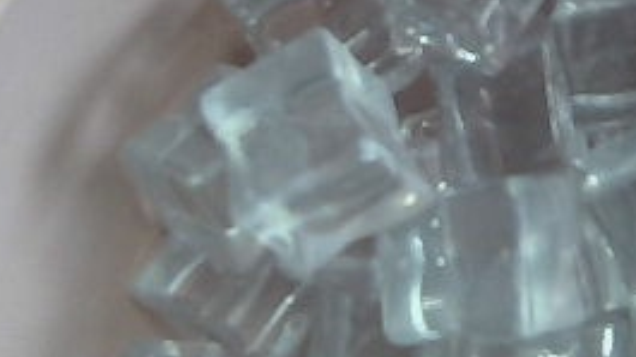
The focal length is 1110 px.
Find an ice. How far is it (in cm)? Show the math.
Location: (320, 168)
Opposite edges: (256, 60), (359, 239)
Size in the image = √((359 − 256)² + (239 − 60)²) = 207 px
True size ≈ 2.9 cm
Distance = focal length × true size / size in the image = 1110 × 2.9 / 207 = 15.6 cm
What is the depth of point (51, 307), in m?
0.164
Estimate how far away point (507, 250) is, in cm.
15.8
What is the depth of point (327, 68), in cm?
14.8
